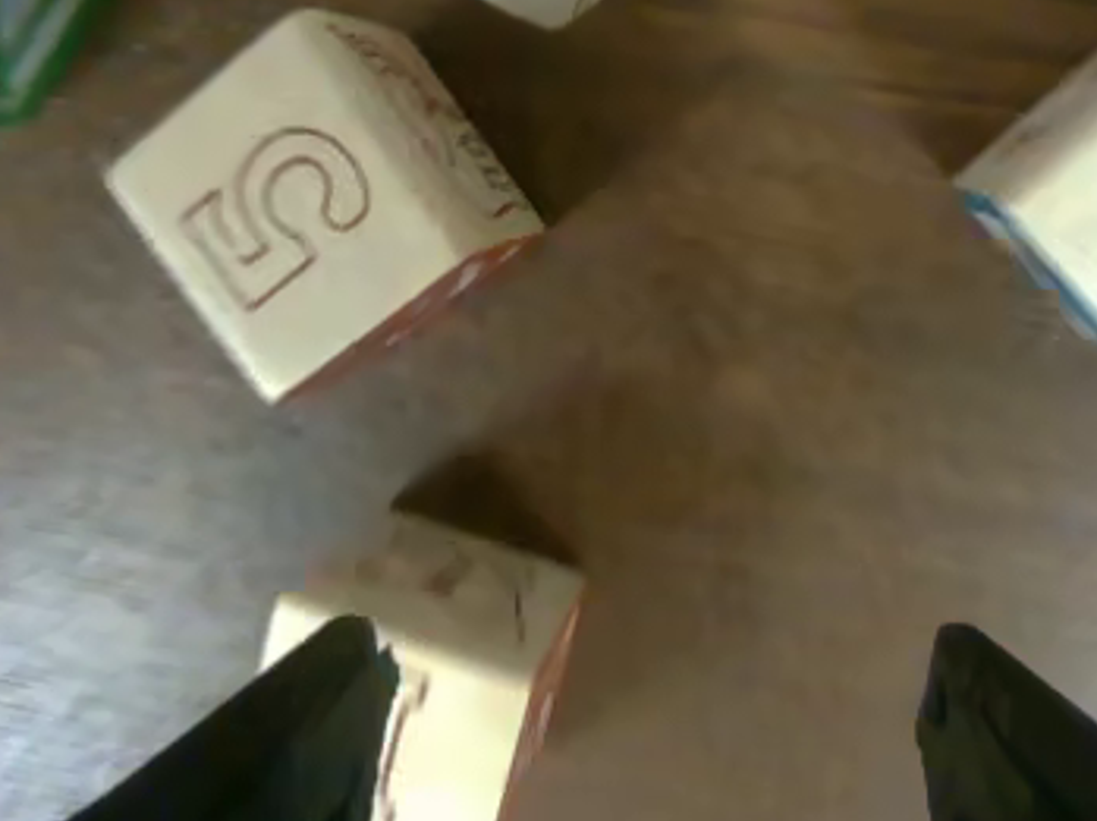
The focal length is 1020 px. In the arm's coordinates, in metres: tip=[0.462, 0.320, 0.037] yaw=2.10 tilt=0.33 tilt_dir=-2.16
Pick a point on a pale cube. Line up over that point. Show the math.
Pale cube: pixel (454, 649)
Going straight down, the gripper lands at: (695, 520)
Offset right in the picture ≈ -0.023 m
Offset up in the picture ≈ -0.006 m
Picture right, in the arm's axes = (cos(yaw), sin(yaw)) = (cos(2.10), sin(2.10)) = (-0.505, 0.863)
Picture up, in the arm's axes = (-sin(yaw), cos(yaw)) = (-0.863, -0.505)
Move = offset right × picture right + offset up × picture up = -0.023 × (-0.505, 0.863) + (-0.006) × (-0.863, -0.505) = (0.017, -0.017) m
New position = tip + move = (0.462, 0.320) + (0.017, -0.017) = (0.479, 0.303) m
Distance to move = √(0.017² + (-0.017)²) = 0.024 m
Lined up before the move (within 0.02 m)? 0.024 ≥ 0.02, so no
